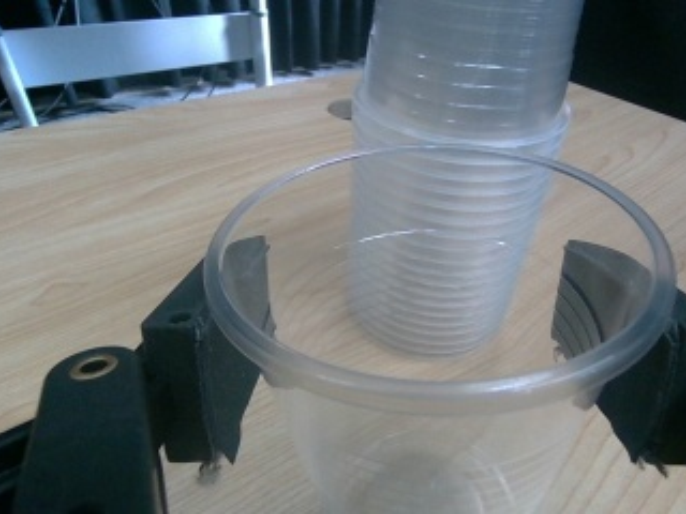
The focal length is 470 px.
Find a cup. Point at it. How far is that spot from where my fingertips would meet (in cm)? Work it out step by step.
Where the fingertips would meet: at (410, 288), depth ≈ 11.4 cm
Cup: at (431, 433), depth ≈ 6.7 cm
Forward = object depth - fingertip depth = 6.7 - 11.4 = -4.7 cm
Right of the fingertips ≈ -0.1 cm
Down from the fingertips ≈ 1.8 cm
Straight-line distance = √(forward² + right² + down²) = √((-4.7)² + (-0.1)² + 1.8²) = 5.0 cm
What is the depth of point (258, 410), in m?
0.162
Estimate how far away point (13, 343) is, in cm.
17.7
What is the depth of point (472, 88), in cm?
12.2
